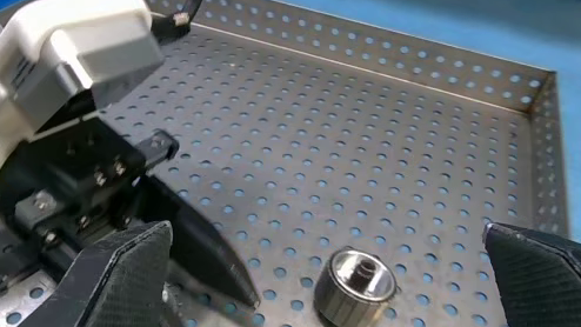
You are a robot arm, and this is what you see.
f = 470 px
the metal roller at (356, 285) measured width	3 cm
